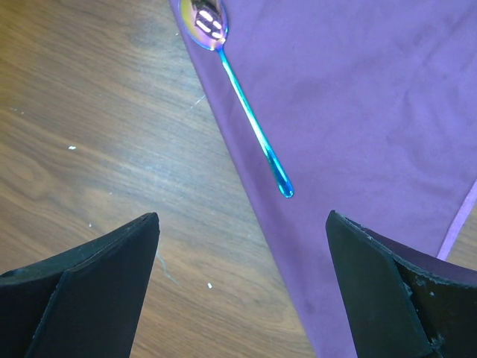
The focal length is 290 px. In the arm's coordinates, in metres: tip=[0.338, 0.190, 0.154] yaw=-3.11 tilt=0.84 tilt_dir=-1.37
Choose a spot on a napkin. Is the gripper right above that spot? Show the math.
Napkin: pixel (358, 112)
Going straight down, the gripper lands at: (269, 194)
Offset right in the picture ≈ 0.079 m
Offset up in the picture ≈ 0.076 m
Picture right, in the arm's axes = (cos(yaw), sin(yaw)) = (cos(-3.11), sin(-3.11)) = (-1.000, -0.032)
Picture up, in the arm's axes = (-sin(yaw), cos(yaw)) = (0.032, -1.000)
Move = offset right × picture right + offset up × picture up = 0.079 × (-1.000, -0.032) + 0.076 × (0.032, -1.000) = (-0.077, -0.079) m
Target = tip + move = (0.338, 0.190) + (-0.077, -0.079) = (0.261, 0.111) m
Length of the move = √((-0.077)² + (-0.079)²) = 0.110 m
Lined up (within 0.02 m)? 0.110 ≥ 0.02, so no
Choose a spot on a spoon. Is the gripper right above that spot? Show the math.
Spoon: pixel (246, 112)
Going straight down, the gripper lands at: (269, 194)
Offset right in the picture ≈ -0.023 m
Offset up in the picture ≈ 0.079 m
Picture right, in the arm's axes = (cos(yaw), sin(yaw)) = (cos(-3.11), sin(-3.11)) = (-1.000, -0.032)
Picture up, in the arm's axes = (-sin(yaw), cos(yaw)) = (0.032, -1.000)
Move = offset right × picture right + offset up × picture up = -0.023 × (-1.000, -0.032) + 0.079 × (0.032, -1.000) = (0.026, -0.078) m
Target = tip + move = (0.338, 0.190) + (0.026, -0.078) = (0.364, 0.112) m
Length of the move = √(0.026² + (-0.078)²) = 0.082 m
Lined up (within 0.02 m)? 0.082 ≥ 0.02, so no
